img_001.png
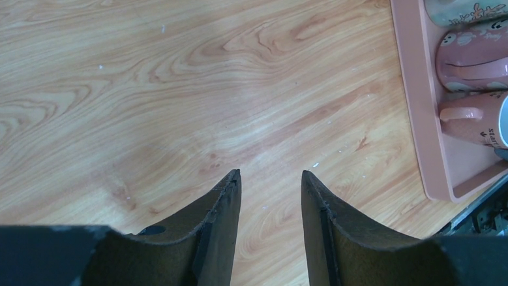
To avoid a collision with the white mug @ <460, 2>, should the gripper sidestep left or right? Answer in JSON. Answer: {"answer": "left"}
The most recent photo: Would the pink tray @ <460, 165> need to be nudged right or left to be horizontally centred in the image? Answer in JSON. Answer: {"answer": "left"}
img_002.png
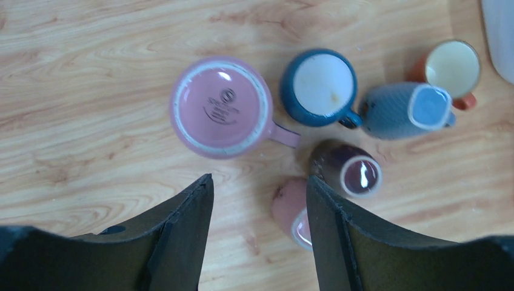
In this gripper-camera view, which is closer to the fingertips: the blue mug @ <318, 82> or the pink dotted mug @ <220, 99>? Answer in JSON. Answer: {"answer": "pink dotted mug"}
